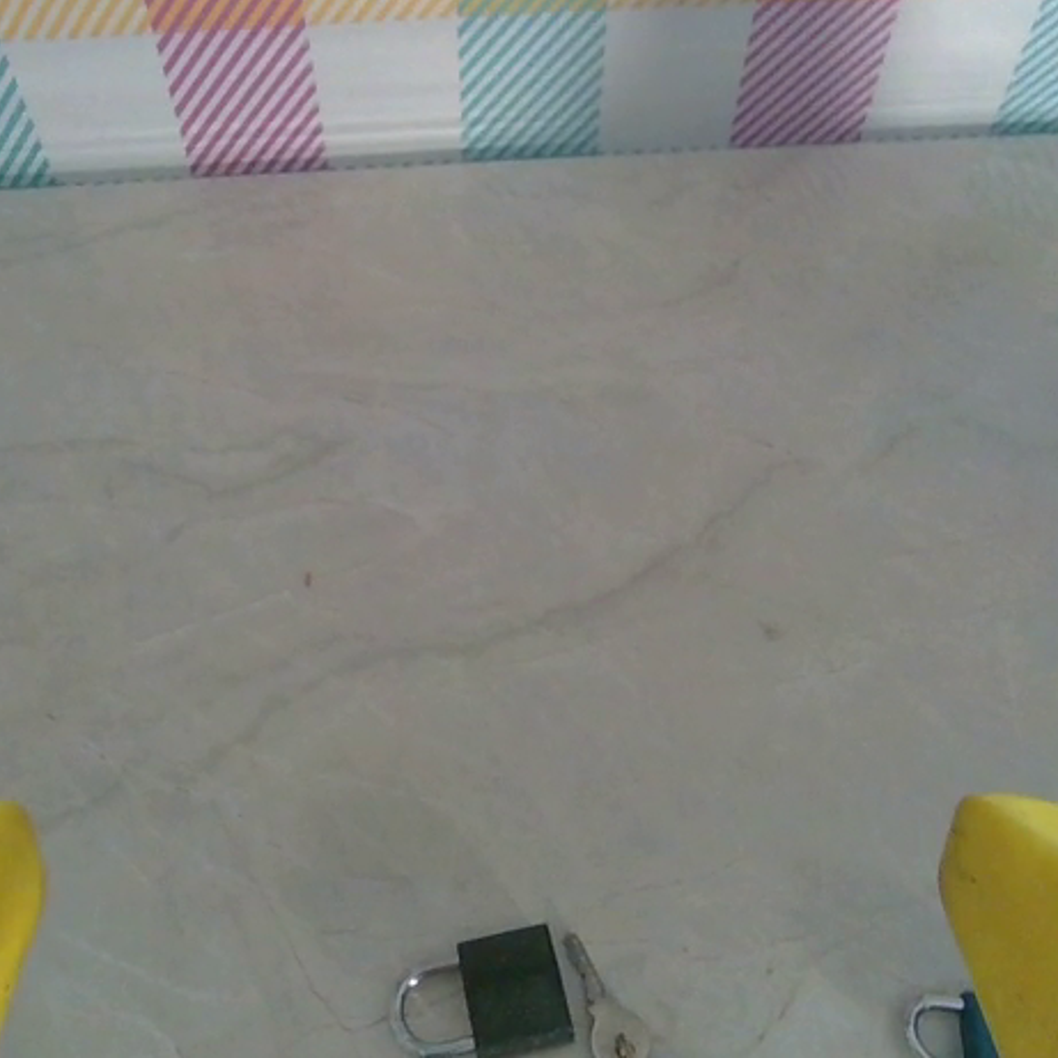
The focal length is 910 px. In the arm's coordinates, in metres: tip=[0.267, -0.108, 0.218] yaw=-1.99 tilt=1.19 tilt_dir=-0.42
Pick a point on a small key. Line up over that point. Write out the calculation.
Small key: at (616, 1024)
Where the gripper would land: below the picture
Offset right in the picture ≈ 0.039 m
Offset up in the picture ≈ 0.027 m
Picture right, in the arm's axes = (cos(yaw), sin(yaw)) = (cos(-1.99), sin(-1.99)) = (-0.407, -0.913)
Picture up, in the arm's axes = (-sin(yaw), cos(yaw)) = (0.913, -0.407)
Move = offset right × picture right + offset up × picture up = 0.039 × (-0.407, -0.913) + 0.027 × (0.913, -0.407) = (0.009, -0.047) m
New position = tip + move = (0.267, -0.108) + (0.009, -0.047) = (0.276, -0.155) m
Distance to move = √(0.009² + (-0.047)²) = 0.048 m
Lined up before moving (within 0.02 m)? 0.048 ≥ 0.02, so no
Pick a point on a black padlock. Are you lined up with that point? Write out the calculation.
Black padlock: at (508, 971)
Where the gripper would land: below the picture
Offset right in the picture ≈ 0.008 m
Offset up in the picture ≈ 0.039 m
Picture right, in the arm's axes = (cos(yaw), sin(yaw)) = (cos(-1.99), sin(-1.99)) = (-0.407, -0.913)
Picture up, in the arm's axes = (-sin(yaw), cos(yaw)) = (0.913, -0.407)
Move = offset right × picture right + offset up × picture up = 0.008 × (-0.407, -0.913) + 0.039 × (0.913, -0.407) = (0.032, -0.023) m
New position = tip + move = (0.267, -0.108) + (0.032, -0.023) = (0.299, -0.131) m
Distance to move = √(0.032² + (-0.023)²) = 0.039 m
Lined up (within 0.02 m)? 0.039 ≥ 0.02, so no
